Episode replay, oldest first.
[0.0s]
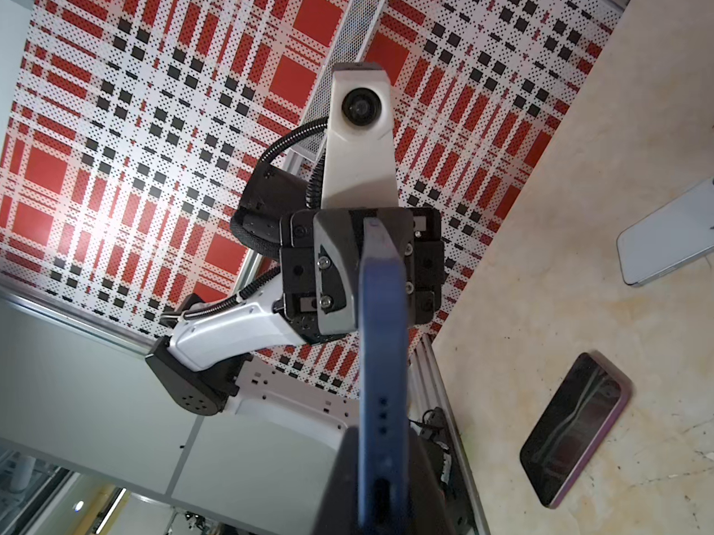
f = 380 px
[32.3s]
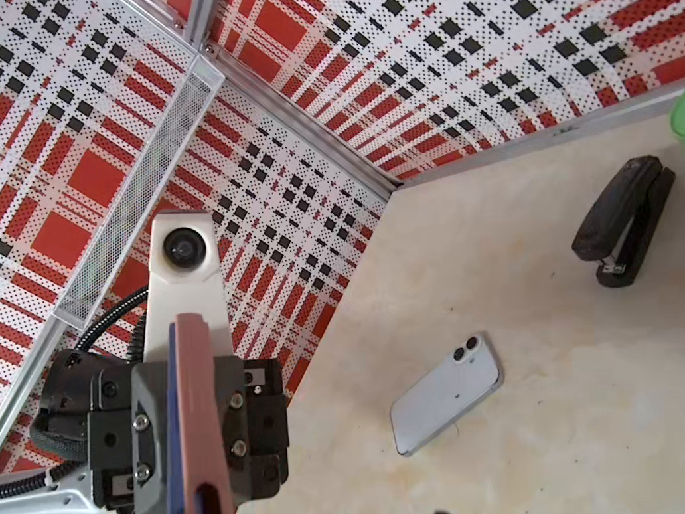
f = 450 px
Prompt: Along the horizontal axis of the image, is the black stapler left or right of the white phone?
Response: right

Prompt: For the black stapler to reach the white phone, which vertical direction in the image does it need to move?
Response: down

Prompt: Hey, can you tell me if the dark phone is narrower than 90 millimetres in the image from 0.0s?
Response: yes

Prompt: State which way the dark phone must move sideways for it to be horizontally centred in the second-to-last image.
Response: left

